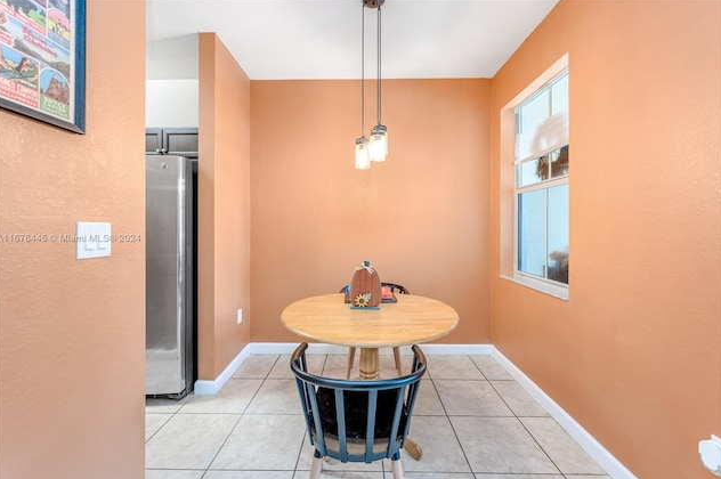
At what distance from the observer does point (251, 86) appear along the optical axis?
3.06 metres

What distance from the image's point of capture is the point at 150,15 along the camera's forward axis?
212cm

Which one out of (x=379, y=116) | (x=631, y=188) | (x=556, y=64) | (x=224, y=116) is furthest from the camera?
(x=379, y=116)

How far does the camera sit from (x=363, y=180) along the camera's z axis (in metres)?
3.07

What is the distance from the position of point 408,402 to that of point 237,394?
168 centimetres

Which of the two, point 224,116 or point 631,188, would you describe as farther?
point 224,116

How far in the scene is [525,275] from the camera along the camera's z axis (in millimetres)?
2710

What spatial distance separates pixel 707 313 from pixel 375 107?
2.78m

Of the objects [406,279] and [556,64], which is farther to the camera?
[406,279]

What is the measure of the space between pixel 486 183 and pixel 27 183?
317 centimetres

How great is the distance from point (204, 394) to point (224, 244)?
117cm

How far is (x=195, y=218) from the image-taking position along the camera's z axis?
2397 millimetres

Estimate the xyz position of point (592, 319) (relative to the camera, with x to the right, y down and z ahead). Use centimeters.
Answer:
(132, 46, 171)

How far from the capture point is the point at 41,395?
2.68ft

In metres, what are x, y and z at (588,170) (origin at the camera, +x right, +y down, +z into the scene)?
(1.34, -0.41, 1.77)

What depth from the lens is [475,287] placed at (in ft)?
10.1

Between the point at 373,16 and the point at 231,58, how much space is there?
1317 mm

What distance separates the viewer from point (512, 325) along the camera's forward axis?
2636mm

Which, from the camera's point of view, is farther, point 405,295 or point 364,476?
point 405,295

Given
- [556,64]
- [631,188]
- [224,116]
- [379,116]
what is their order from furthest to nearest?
[379,116] → [224,116] → [556,64] → [631,188]

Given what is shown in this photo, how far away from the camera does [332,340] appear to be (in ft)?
4.52

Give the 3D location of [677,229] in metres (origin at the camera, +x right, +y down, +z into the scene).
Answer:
(1.30, -0.04, 1.23)

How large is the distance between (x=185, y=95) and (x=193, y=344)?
2.49 meters
